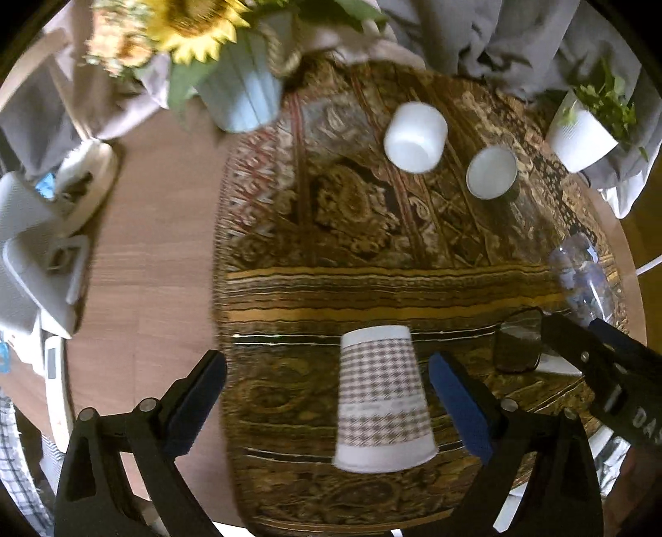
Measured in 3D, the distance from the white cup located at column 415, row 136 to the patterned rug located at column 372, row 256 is 130 mm.
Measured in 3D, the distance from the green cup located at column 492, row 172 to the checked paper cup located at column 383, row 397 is 265 mm.
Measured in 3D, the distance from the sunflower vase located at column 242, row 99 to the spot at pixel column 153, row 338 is 280 mm.
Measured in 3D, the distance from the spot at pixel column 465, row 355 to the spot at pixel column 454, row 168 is 224 mm.
